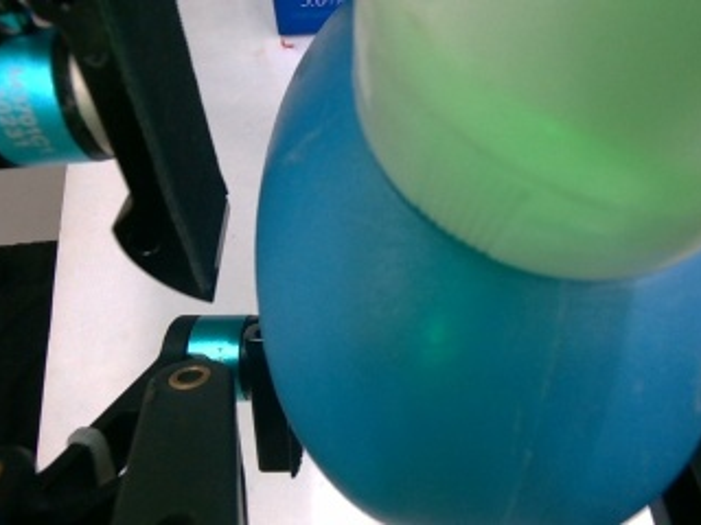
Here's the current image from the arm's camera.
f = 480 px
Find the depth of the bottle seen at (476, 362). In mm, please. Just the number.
58

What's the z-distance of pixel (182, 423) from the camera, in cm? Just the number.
7.1

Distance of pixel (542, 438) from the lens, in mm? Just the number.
59

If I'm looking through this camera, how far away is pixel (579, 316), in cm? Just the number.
5.5

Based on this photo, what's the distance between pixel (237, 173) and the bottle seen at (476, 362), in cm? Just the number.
29.1

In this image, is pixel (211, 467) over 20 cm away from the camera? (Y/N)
N

